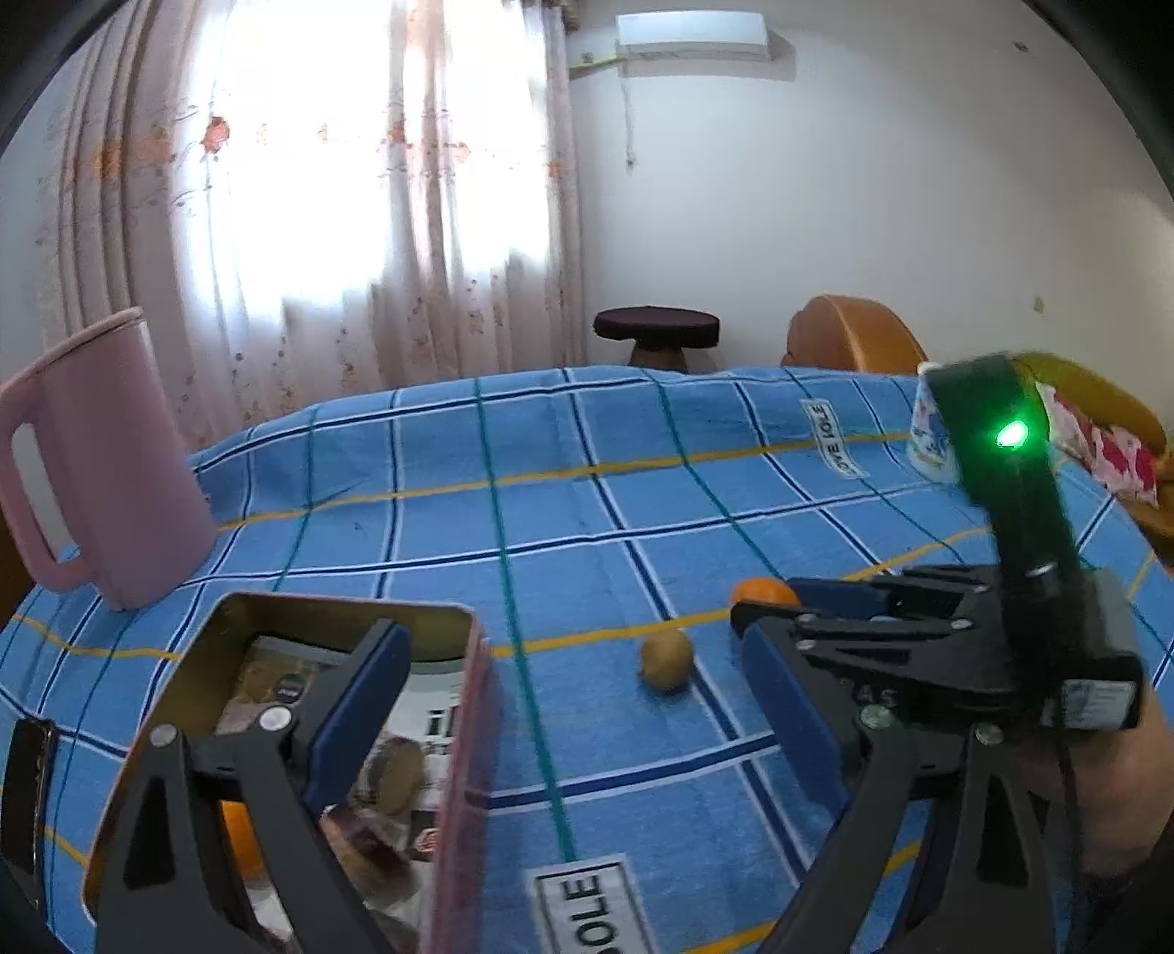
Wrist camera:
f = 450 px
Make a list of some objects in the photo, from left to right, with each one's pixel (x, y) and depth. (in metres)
small brown round fruit: [391, 778]; 0.127 m
dark round stool: [660, 335]; 1.885 m
small brown round fruit: [667, 657]; 0.185 m
brown leather chair: [830, 331]; 1.233 m
white blue patterned cup: [930, 450]; 0.331 m

